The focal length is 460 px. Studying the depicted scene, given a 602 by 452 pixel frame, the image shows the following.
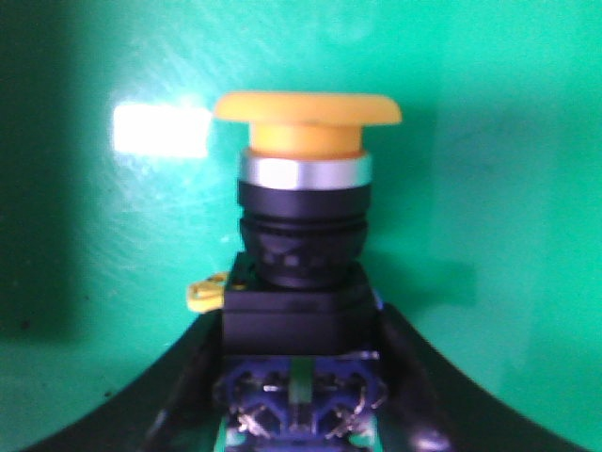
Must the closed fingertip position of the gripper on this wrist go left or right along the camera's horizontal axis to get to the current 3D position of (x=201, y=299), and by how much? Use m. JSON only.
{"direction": "left", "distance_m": 0.025}

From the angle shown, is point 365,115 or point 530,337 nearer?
point 365,115

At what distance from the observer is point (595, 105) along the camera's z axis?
0.424ft

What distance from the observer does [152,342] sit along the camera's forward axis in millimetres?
133

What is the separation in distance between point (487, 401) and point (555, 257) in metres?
0.079

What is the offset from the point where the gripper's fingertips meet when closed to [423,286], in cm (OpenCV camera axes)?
(3.4, -1.1, 1.9)

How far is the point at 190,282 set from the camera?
131 millimetres

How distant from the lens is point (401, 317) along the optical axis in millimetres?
103

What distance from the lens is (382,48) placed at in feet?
0.407

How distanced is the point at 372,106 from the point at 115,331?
0.311 ft

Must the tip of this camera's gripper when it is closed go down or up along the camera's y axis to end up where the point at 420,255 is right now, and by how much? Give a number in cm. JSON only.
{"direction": "up", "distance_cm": 2.0}

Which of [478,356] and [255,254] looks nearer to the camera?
[255,254]

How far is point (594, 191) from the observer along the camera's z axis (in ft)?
0.437

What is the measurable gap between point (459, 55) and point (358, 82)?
0.028 metres

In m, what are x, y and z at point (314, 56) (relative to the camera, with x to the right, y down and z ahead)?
(0.004, -0.042, 0.124)

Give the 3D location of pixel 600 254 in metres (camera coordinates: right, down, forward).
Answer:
(0.088, 0.012, 0.136)

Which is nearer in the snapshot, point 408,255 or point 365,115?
point 365,115

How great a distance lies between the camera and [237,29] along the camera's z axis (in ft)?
0.399

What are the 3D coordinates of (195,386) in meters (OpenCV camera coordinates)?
(-0.018, 0.030, 0.081)

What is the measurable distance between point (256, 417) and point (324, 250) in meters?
0.037

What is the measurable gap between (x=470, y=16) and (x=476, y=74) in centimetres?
1.5

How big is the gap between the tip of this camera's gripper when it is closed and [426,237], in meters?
0.045

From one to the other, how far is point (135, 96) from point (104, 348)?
0.232ft

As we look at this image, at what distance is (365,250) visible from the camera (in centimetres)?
13.2

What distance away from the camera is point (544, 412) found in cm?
14.4
